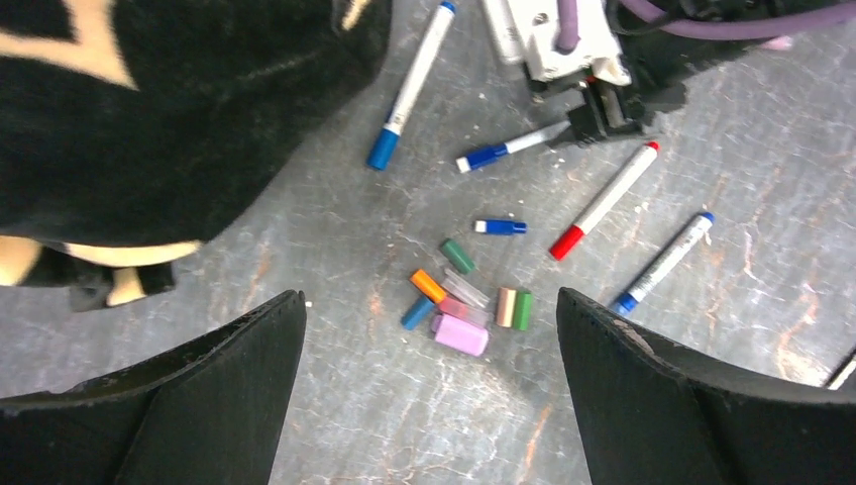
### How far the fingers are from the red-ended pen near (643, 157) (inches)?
About 10.9 in from the red-ended pen near (643, 157).

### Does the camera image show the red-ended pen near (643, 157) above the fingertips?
Yes.

